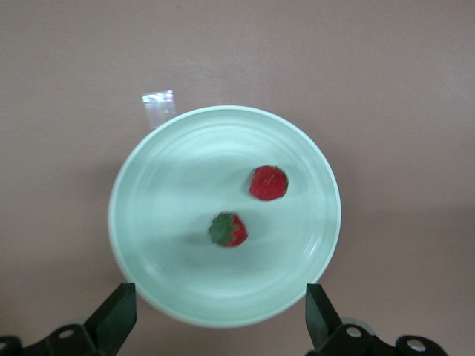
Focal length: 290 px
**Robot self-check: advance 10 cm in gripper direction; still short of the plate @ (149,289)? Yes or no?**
No.

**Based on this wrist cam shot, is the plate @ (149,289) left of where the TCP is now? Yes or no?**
Yes.

